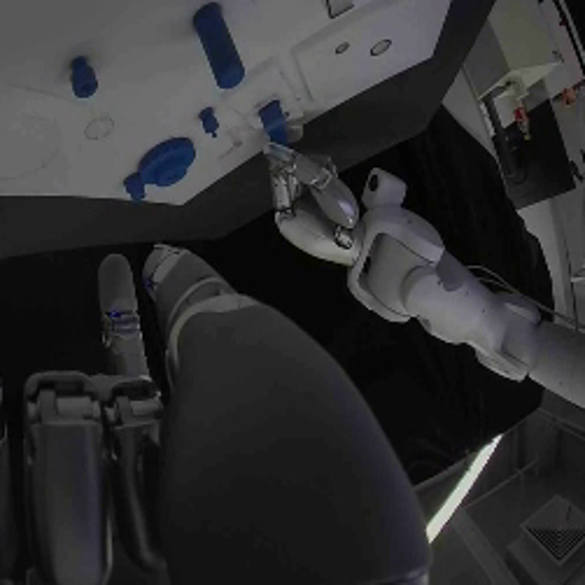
Operator: the point at (x=136, y=206) further from lens than the point at (x=101, y=134)
Robot: yes
Operator: At what distance from the camera does the point at (x=318, y=113) appear?
Robot: Approximately 38.5 cm.
Operator: What's the z-distance of the point at (x=73, y=192) from the camera?
Robot: I'd estimate 24.9 cm.
Operator: Estimate depth: the point at (x=343, y=57).
Robot: About 27.4 cm from the camera.
Operator: Depth of the point at (x=243, y=264) from the viewer?
Robot: It's 109.2 cm away.
